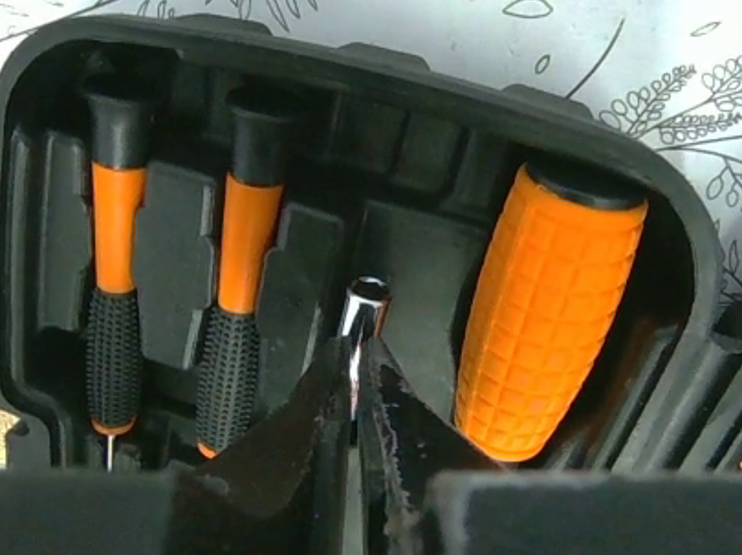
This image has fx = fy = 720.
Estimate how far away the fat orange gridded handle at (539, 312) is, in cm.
13.5
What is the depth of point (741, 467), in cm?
14.8
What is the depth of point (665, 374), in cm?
13.1
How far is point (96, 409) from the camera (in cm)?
18.1
